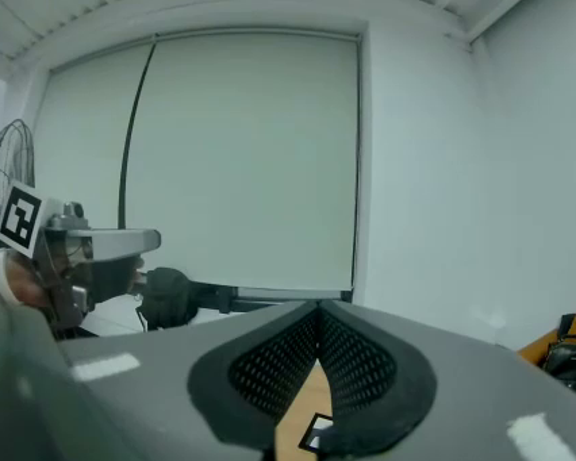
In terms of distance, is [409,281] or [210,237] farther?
[210,237]

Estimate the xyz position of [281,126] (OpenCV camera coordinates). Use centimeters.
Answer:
(-5.3, -66.6, 121.0)

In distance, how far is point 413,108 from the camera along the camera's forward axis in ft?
3.13

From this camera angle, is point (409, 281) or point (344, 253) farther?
point (344, 253)

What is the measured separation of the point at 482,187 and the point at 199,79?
83.85 inches

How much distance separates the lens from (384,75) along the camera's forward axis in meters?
0.94

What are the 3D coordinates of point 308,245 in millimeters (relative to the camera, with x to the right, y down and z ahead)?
(133, 98, 1317)

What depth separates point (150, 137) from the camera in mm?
1266

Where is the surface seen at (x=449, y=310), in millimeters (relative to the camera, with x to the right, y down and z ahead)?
(1071, 590, 1114)

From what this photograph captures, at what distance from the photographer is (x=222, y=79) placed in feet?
3.86

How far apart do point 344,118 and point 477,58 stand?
4.060 feet

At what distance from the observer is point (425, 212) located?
1.04 m

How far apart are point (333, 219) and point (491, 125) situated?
137.0cm

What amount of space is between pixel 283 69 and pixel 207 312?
181.8 centimetres

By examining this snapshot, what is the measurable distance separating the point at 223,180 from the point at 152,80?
1041mm

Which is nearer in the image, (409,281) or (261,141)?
(409,281)

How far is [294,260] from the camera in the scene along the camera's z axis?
1337mm

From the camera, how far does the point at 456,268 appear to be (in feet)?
3.51

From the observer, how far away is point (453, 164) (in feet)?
3.21

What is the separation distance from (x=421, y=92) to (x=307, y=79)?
768 millimetres

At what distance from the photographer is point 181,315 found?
48.40 inches
